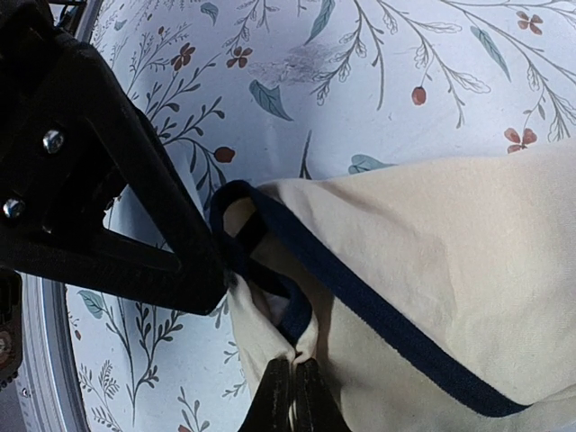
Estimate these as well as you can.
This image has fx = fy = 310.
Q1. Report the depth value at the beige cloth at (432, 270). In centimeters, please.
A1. 8.6 cm

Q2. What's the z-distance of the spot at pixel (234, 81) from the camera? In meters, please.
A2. 0.138 m

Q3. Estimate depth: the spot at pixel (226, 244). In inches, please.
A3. 4.1 in

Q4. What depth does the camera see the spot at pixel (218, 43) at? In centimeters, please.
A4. 15.0 cm

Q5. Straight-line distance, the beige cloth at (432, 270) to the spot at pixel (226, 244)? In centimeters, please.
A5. 6.8 cm

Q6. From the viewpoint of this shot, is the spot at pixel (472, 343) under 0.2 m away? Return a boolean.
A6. True

